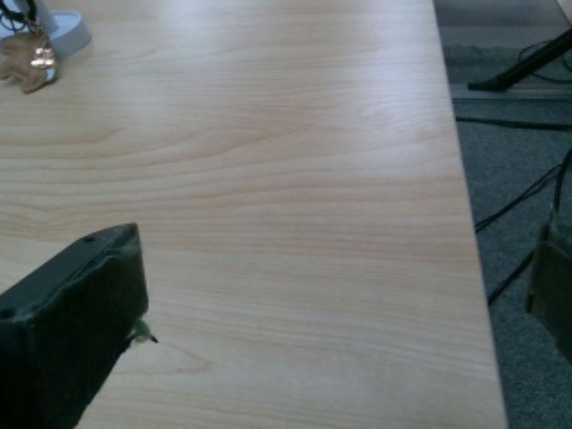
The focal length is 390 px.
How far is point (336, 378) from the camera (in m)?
0.14
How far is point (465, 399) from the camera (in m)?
0.13
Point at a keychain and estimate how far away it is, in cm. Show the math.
Position in the image: (29, 65)
Edge pixels: (0, 46), (49, 46)
Size in the image = 49 - 0 = 49 px
Actual size ≈ 3.6 cm
Depth = focal length × actual size / size in the image = 390 × 3.6 / 49 = 28.7 cm
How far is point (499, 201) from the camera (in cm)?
108.0
